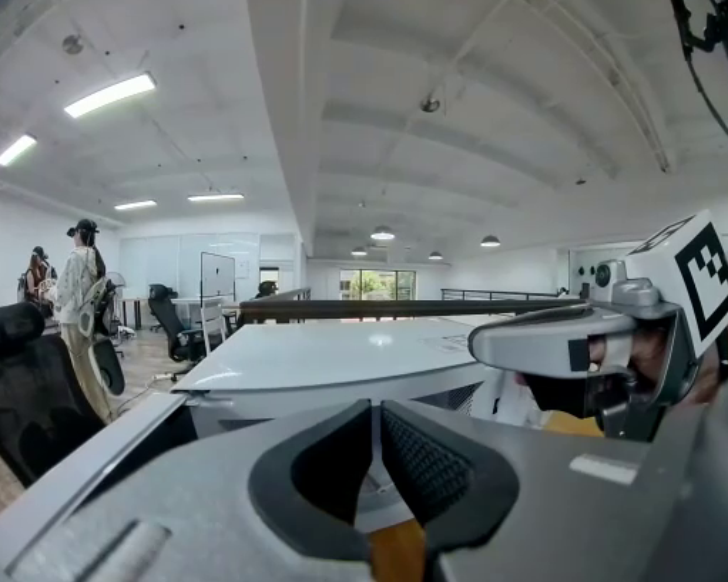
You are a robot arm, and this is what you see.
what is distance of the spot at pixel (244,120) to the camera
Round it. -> Somewhere near 2.27 metres.
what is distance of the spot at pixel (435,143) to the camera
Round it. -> Somewhere near 2.58 metres.
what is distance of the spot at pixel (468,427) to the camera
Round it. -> Somewhere near 0.07 metres.
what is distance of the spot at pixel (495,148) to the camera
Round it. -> Somewhere near 2.53 metres.
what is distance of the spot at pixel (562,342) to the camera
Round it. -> Somewhere near 0.09 metres.
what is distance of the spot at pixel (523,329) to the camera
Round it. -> Somewhere near 0.11 metres.
